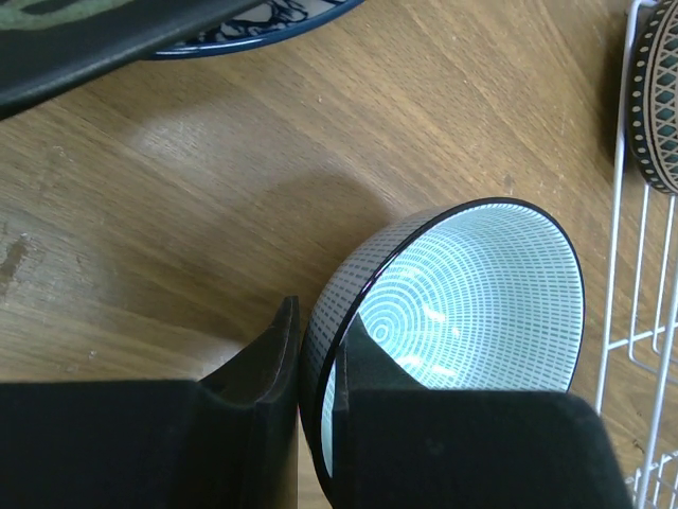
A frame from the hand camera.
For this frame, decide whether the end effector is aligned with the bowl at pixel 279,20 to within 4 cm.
No
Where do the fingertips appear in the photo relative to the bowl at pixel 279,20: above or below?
Below
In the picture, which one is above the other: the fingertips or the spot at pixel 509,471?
The fingertips
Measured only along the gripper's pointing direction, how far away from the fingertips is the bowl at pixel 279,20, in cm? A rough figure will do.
2
